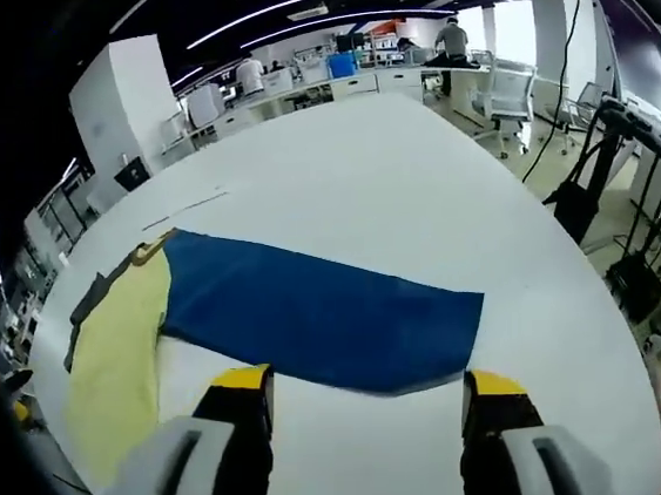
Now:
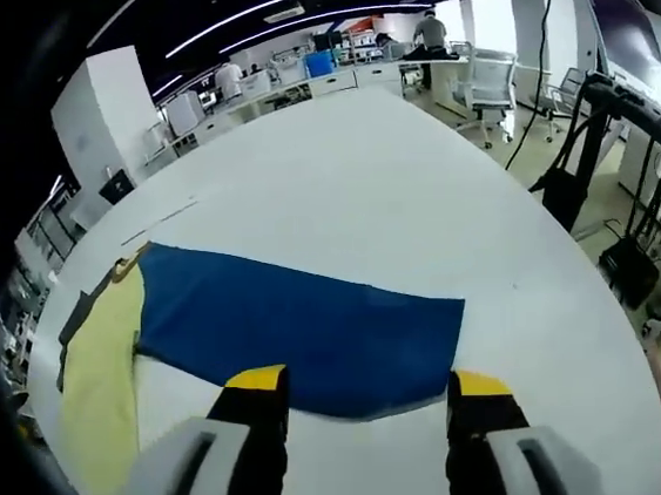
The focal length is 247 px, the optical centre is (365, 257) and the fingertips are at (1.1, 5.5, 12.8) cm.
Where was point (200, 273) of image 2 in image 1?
[228, 260]
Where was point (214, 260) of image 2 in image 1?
[242, 248]
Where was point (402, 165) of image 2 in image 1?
[425, 171]
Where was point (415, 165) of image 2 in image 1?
[437, 172]
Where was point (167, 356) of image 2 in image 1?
[194, 336]
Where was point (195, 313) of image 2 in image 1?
[225, 297]
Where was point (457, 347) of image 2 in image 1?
[475, 336]
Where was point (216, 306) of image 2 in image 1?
[247, 291]
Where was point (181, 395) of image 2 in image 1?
[208, 374]
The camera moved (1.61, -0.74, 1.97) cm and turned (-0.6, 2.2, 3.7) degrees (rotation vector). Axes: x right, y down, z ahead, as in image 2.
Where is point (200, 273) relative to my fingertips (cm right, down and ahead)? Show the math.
Match in image 1: (228, 260)
Lens distortion: too large to triangulate
Depth by eye ≈ 23.3 cm
Right of the camera ≈ -18.6 cm
Down from the camera ≈ 1.9 cm
Offset = (right, down, depth) − fingertips = (-18.6, 1.9, 23.3) − (1.1, 5.5, 12.8) = (-19.7, -3.6, 10.5) cm
If I closed now, would that point be between the fingertips? no
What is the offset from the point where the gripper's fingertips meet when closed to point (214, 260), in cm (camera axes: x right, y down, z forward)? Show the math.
Match in image 1: (242, 248)
Lens distortion: too large to triangulate
Depth by eye ≈ 24.2 cm
Right of the camera ≈ -17.1 cm
Down from the camera ≈ 0.4 cm
Offset = (right, down, depth) − fingertips = (-17.1, 0.4, 24.2) − (1.1, 5.5, 12.8) = (-18.2, -5.1, 11.4) cm
If I closed now, would that point be between the fingertips? no
